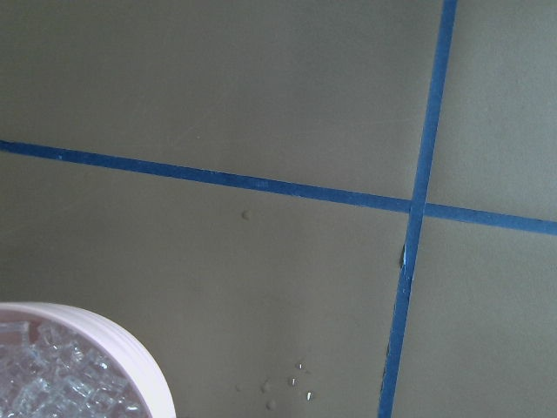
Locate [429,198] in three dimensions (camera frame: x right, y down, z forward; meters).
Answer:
(0.115, -0.007, 0.308)

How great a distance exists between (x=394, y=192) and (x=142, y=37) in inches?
9.33

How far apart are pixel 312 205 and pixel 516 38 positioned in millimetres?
199

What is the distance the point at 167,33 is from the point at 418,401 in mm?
349

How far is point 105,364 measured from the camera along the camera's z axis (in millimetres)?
286

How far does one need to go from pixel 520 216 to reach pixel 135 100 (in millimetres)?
313

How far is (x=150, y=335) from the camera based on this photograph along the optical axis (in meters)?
0.324

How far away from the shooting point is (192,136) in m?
0.322

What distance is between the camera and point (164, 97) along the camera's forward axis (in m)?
0.324

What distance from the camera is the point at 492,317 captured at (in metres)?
0.304

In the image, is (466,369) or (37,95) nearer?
(466,369)

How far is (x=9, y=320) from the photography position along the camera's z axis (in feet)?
0.949

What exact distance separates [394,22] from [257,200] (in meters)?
0.174

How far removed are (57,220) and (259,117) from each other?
0.187m

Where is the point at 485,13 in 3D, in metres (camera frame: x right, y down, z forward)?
(0.157, -0.148, 0.305)

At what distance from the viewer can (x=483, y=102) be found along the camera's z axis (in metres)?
0.305

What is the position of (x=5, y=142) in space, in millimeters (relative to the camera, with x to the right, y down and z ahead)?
(-228, -54, 334)

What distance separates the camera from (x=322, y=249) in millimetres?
314

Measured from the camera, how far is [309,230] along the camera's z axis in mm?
315
